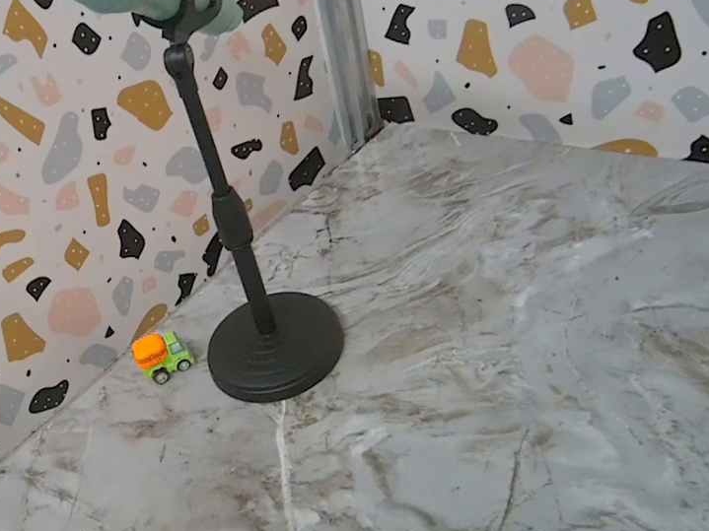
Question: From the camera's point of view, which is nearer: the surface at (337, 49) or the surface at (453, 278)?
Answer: surface at (453, 278)

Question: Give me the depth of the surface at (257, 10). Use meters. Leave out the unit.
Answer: 0.736

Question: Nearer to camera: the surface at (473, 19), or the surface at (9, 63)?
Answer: surface at (9, 63)

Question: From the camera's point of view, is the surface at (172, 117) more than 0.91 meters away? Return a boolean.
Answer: False

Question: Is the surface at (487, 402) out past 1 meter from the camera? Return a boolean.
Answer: False

